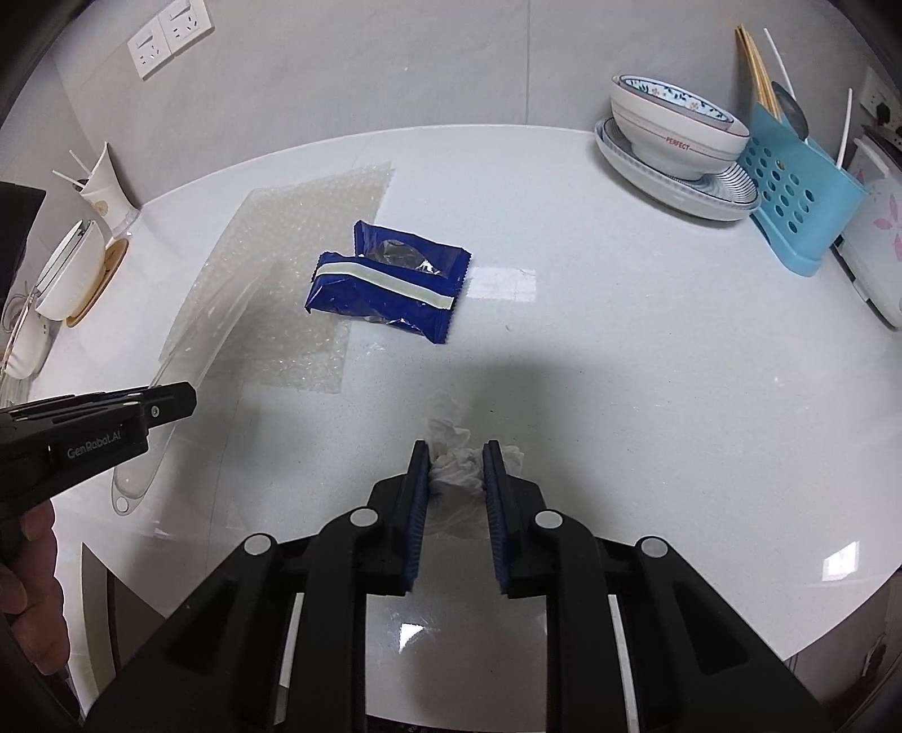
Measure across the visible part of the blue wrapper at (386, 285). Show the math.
Real size: about 5.6 cm
Endpoints: (377, 322), (400, 231)
Size in pixels = sqrt((400 - 377)^2 + (322 - 231)^2) = 94 px
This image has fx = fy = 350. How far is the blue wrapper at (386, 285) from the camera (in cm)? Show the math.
Depth = focal length * real size / size in pixels = 350 * 5.6 / 94 = 20.9 cm
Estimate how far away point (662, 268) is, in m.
0.23
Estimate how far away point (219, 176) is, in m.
0.39
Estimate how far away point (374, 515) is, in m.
0.08
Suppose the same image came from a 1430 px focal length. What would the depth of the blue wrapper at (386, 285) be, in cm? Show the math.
Depth = focal length * real size / size in pixels = 1430 * 5.6 / 94 = 85.2 cm
